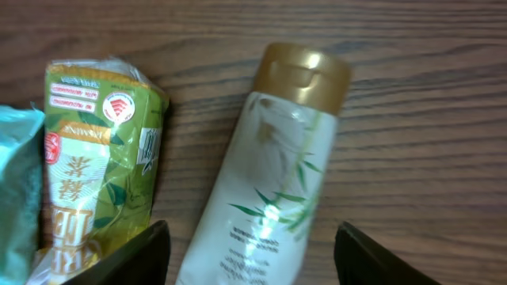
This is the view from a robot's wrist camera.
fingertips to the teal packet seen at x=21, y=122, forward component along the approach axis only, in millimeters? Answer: 68 mm.
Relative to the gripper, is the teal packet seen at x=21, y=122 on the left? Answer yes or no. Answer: Yes.
